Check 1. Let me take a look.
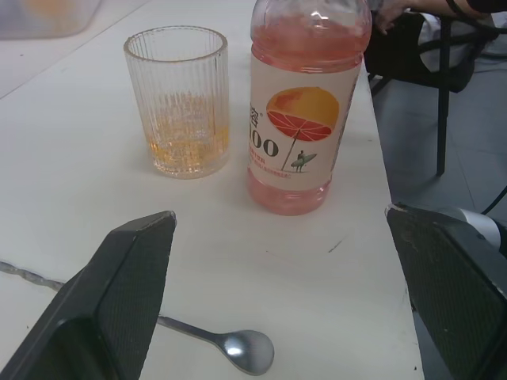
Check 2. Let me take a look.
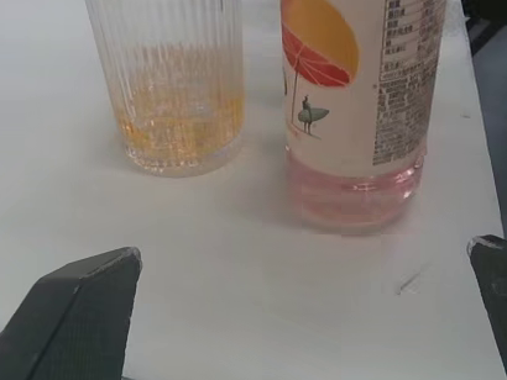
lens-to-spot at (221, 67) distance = 8.9 in
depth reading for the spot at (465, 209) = 9.3 in
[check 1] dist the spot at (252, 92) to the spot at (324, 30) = 2.1 in
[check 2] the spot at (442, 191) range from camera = 9.7 in
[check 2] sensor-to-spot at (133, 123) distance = 9.5 in
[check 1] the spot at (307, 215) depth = 9.1 in
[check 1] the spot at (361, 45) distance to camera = 6.3 in
